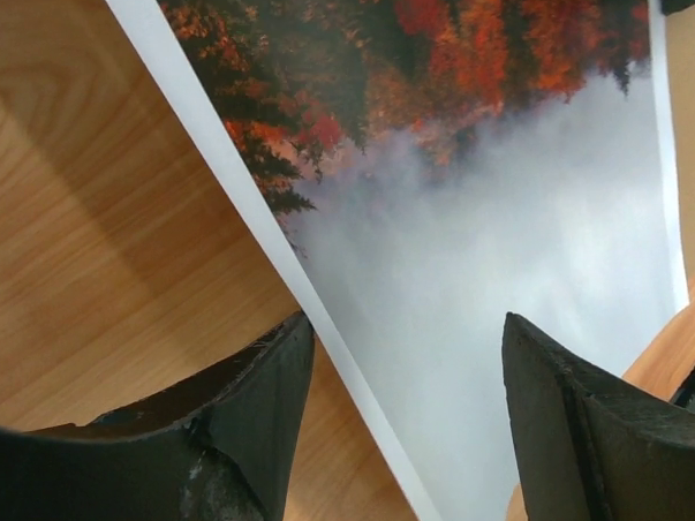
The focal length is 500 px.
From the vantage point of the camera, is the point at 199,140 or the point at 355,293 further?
the point at 355,293

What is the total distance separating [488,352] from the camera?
251 millimetres

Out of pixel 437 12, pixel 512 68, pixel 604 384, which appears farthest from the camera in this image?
pixel 512 68

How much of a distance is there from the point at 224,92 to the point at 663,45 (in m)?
0.266

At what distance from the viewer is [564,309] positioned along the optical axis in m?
0.278

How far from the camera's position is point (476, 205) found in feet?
0.741

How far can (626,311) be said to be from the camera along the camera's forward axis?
313 mm

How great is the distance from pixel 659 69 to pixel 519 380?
0.263 m

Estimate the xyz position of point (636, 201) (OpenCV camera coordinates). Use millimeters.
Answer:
(183, -38, 295)

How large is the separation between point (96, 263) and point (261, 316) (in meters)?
0.061

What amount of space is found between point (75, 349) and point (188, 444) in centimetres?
13.5

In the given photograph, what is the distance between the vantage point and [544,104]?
23.4cm

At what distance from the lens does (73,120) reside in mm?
172

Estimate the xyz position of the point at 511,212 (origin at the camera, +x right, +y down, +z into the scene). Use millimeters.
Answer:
(81, -24, 238)

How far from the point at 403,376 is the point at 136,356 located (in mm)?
109

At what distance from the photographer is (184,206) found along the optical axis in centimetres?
19.0

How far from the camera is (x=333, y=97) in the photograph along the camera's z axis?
0.180 metres

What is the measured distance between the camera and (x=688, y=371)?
370 millimetres

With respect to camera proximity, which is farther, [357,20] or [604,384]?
[357,20]

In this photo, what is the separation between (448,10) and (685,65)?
0.216 meters

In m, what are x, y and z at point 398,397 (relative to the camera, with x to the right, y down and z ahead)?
(0.024, 0.063, 0.227)

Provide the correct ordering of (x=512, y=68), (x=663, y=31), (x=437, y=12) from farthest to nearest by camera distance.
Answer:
(x=663, y=31)
(x=512, y=68)
(x=437, y=12)
